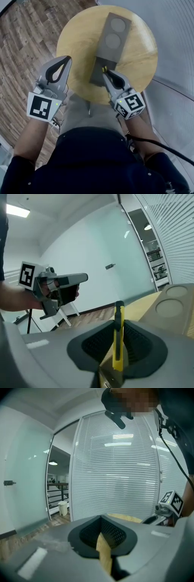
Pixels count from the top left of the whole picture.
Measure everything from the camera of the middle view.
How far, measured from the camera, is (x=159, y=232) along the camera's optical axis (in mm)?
404

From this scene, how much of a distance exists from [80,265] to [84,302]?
1.019 metres

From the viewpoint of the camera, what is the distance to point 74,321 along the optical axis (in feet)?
7.776

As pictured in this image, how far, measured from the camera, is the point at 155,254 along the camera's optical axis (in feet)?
4.602

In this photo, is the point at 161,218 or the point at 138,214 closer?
the point at 161,218

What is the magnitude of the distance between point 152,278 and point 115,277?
84.4cm

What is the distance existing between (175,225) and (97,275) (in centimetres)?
167.5

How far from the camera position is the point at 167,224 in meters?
0.273

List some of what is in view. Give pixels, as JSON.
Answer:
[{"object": "yellow utility knife", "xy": [118, 344]}]

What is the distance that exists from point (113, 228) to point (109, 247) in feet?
1.449

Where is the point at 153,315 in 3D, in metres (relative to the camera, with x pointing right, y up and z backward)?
(0.143, -0.069, -0.158)

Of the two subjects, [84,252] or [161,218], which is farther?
[84,252]

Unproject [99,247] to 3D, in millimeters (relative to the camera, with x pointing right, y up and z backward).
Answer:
(15, 960, -1545)

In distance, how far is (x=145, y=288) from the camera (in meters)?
1.458

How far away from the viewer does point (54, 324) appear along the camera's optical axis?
2518 mm

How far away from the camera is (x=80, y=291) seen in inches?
87.12

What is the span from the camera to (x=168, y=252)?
16.43 inches

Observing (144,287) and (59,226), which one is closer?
(144,287)
